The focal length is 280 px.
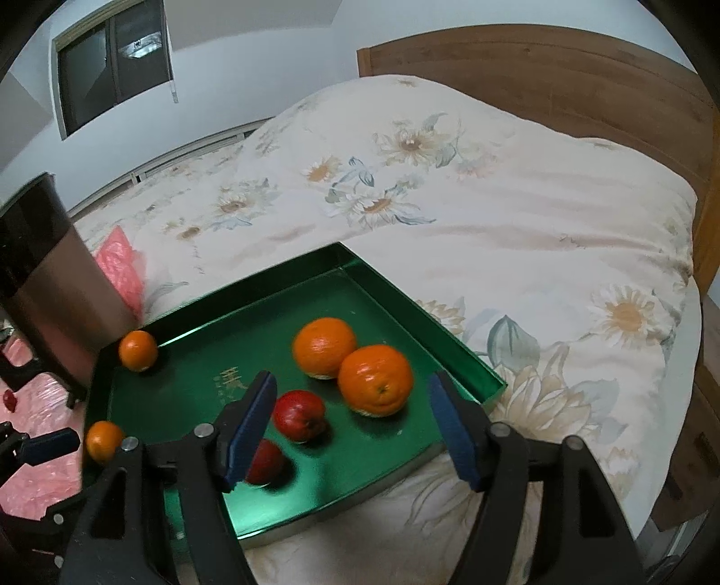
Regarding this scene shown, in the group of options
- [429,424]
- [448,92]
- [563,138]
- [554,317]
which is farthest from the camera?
[448,92]

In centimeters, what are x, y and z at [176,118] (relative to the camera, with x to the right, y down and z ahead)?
(-115.8, -120.5, 123.9)

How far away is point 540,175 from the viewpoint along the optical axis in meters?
0.323

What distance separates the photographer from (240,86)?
4.304 ft

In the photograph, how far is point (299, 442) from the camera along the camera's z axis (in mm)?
144

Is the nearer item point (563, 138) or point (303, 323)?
point (303, 323)

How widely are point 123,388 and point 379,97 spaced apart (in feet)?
2.610

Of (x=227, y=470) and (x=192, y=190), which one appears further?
(x=192, y=190)

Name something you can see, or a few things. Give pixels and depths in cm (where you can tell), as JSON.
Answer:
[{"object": "flowered quilt", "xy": [450, 203], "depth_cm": 36.0}, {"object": "tray", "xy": [396, 293], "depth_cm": 21.8}, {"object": "wooden headboard", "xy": [563, 77]}, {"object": "orange", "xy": [376, 380], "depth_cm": 14.6}]

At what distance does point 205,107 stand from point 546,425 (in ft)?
6.882

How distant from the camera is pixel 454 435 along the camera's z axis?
0.081m

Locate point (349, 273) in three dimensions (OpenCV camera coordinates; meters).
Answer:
(-0.003, -0.029, 0.286)

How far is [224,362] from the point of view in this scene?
21.6cm

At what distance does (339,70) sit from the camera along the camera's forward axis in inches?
58.79

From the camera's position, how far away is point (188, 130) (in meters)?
1.337

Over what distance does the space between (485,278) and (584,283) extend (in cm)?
11.2

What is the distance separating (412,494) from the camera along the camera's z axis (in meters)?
0.125

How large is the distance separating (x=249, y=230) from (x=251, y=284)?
0.164m
